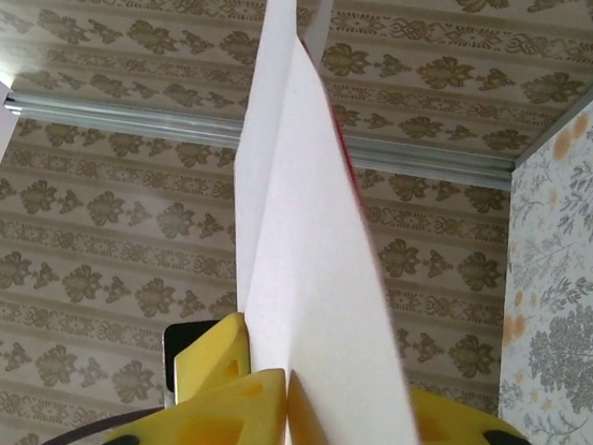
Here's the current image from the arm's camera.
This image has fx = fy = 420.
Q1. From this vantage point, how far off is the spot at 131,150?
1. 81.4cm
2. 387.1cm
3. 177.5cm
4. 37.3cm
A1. 1.

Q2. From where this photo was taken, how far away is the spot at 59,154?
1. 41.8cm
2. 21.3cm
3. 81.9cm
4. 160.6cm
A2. 3.

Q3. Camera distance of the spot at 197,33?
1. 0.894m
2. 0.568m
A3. 2.

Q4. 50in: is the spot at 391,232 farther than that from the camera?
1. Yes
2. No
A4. 2.

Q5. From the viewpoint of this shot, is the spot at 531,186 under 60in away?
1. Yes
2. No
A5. 1.

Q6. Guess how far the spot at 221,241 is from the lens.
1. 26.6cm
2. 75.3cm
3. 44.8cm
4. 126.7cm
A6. 2.

